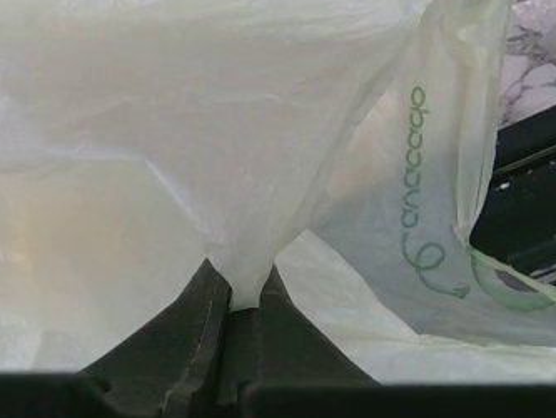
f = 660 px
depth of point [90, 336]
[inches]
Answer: 12.6 in
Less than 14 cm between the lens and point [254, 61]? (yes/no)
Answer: no
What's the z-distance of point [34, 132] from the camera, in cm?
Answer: 28.9 cm
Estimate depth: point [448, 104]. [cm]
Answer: 32.4 cm
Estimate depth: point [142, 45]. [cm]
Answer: 27.8 cm
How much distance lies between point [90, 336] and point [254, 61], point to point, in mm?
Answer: 154 mm
